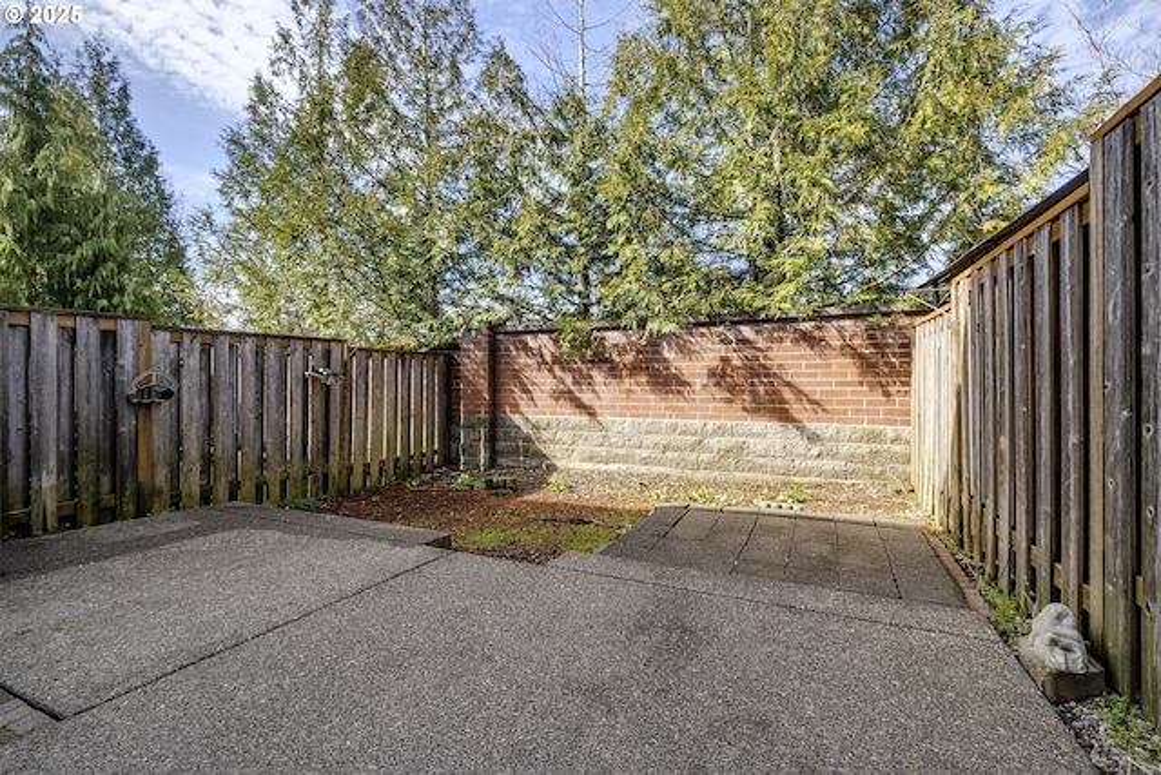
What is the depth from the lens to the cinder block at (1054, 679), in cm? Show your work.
Edges: (1021, 664), (1106, 687)
Physical size across the view ~ 29.5 cm
Apparent size = sqrt((1106 - 1021)**2 + (687 - 664)**2) = 88 px
Focal length ~ 510 px
Depth = focal length * physical size / apparent size = 510 * 29.5 / 88 = 171.0 cm
